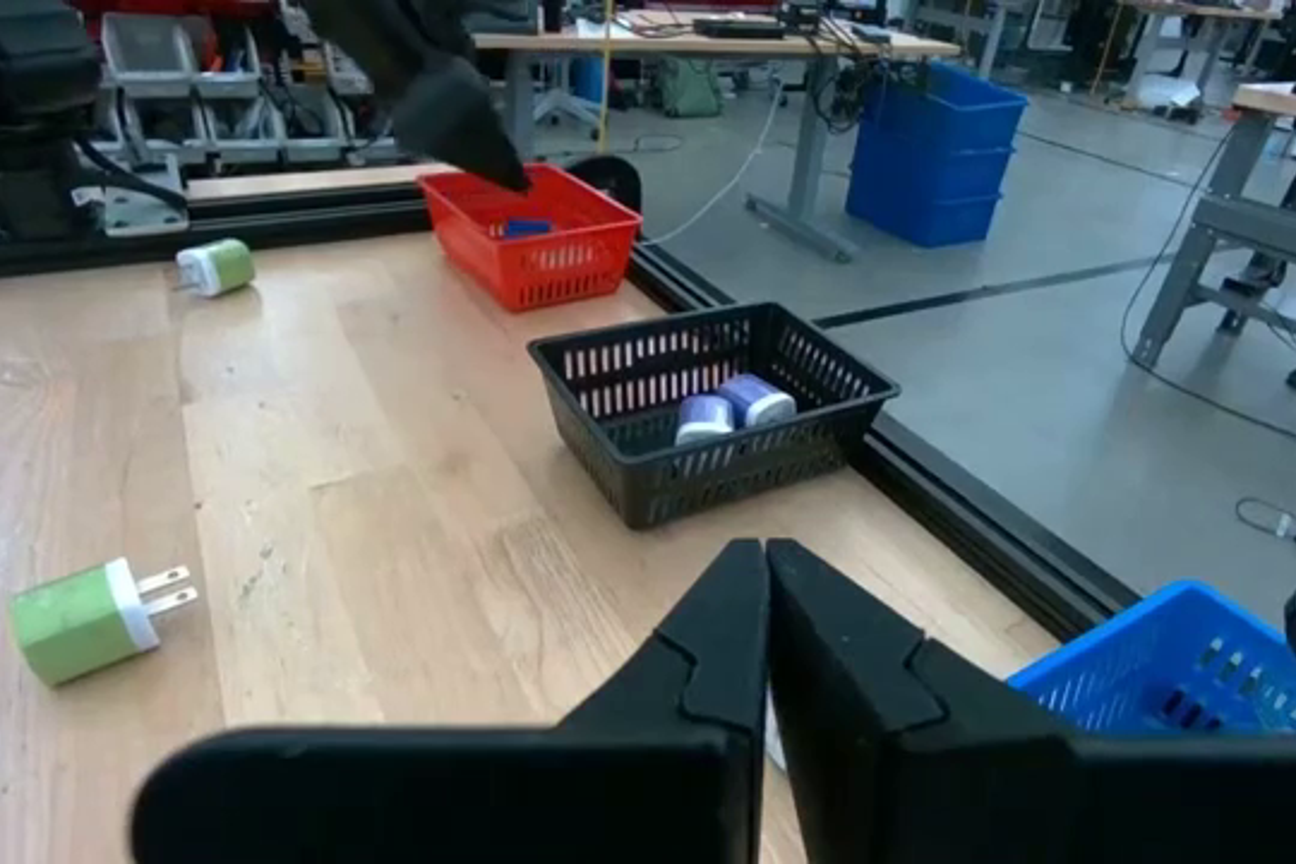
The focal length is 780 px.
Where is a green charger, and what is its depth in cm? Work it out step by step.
Pixel: (82, 620)
Edges: (88, 569), (122, 659)
Size in pixels = sqrt((122 - 88)^2 + (659 - 569)^2) = 96 px
Real size ≈ 3.3 cm
Depth = focal length * real size / size in pixels = 780 * 3.3 / 96 = 26.8 cm
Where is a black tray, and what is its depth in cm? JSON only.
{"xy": [625, 370], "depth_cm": 41.8}
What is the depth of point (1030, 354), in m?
2.242
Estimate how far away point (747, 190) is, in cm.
325.0
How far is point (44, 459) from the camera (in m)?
0.362
